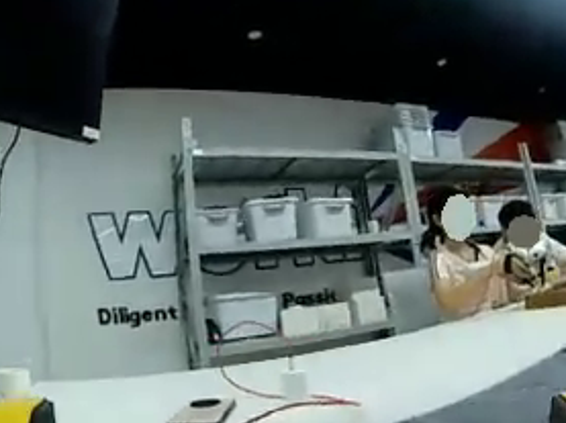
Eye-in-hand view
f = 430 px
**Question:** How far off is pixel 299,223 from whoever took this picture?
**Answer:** Roughly 2.644 m.

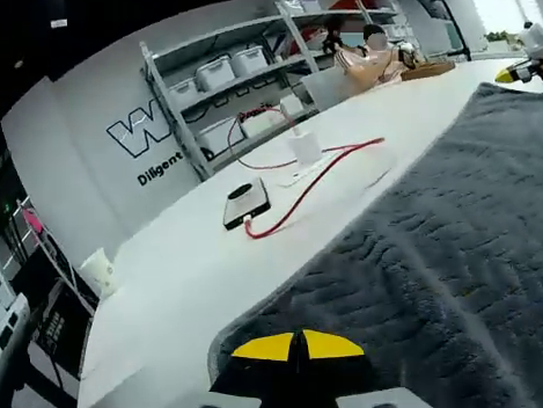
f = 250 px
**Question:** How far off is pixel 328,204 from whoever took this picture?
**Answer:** Roughly 0.280 m.

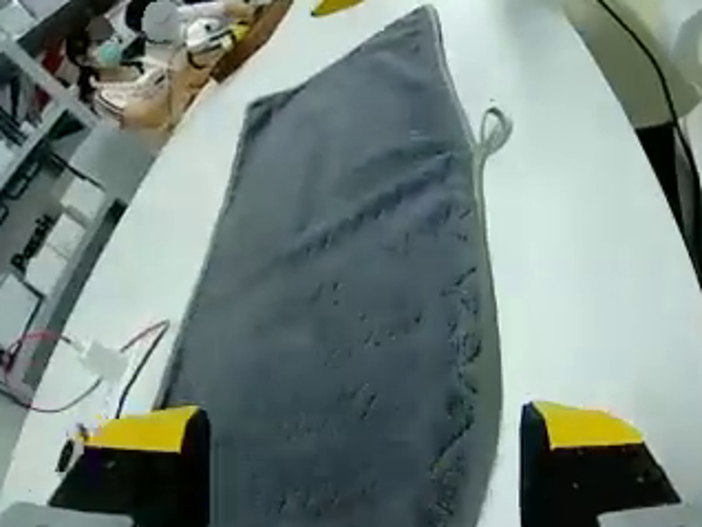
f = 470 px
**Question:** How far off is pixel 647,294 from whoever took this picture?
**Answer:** Roughly 0.175 m.

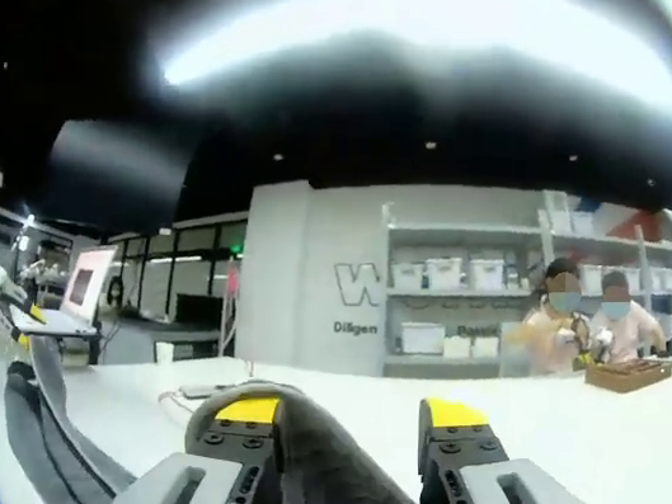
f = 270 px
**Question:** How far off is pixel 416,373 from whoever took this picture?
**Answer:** Roughly 2.273 m.

